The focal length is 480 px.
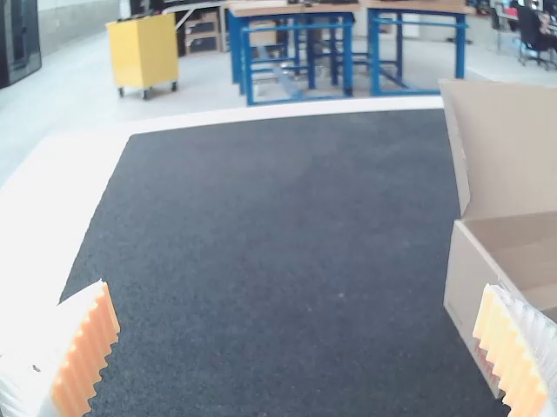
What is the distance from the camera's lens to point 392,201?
1.534 feet

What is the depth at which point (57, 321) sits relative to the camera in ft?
0.333

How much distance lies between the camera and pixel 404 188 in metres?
0.485

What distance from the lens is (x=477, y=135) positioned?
0.363 m

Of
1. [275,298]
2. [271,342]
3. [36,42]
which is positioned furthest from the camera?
[36,42]

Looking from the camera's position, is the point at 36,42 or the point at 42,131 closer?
the point at 42,131

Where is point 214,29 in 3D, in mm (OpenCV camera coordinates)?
(-794, -1732, 4080)

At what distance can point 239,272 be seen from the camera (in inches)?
15.03

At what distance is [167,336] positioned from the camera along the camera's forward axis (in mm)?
325

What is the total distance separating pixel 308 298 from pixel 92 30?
5.063 metres

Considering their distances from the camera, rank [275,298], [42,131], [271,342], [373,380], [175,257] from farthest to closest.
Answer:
[42,131]
[175,257]
[275,298]
[271,342]
[373,380]

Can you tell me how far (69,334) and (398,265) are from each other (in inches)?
12.40

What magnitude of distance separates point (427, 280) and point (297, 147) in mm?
267

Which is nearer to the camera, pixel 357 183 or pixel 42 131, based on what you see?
pixel 357 183

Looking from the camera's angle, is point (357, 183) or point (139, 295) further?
point (357, 183)

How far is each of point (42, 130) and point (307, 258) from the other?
2.616 meters

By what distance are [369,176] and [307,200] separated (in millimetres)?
84

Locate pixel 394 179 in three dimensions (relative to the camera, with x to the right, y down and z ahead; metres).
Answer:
(0.101, -0.040, 0.506)

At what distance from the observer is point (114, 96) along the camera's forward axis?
9.230 ft

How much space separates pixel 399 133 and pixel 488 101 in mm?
250

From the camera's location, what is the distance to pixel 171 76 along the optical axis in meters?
2.940

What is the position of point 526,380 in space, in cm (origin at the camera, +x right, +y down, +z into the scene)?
(5.2, 3.8, 9.2)

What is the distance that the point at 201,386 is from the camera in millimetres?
288
